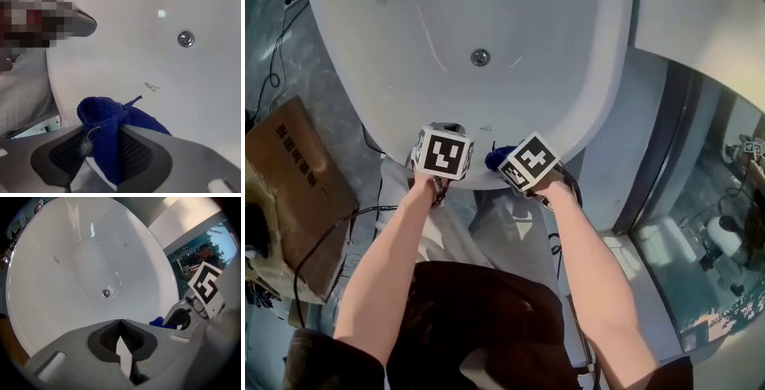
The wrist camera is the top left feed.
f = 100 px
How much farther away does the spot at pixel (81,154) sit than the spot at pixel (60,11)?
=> 3.6 centimeters
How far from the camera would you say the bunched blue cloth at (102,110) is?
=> 10.4 centimeters
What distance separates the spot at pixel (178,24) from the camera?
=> 33.2 centimeters
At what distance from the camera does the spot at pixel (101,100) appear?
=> 10.6 centimeters
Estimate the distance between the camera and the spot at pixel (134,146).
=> 8.0 centimeters
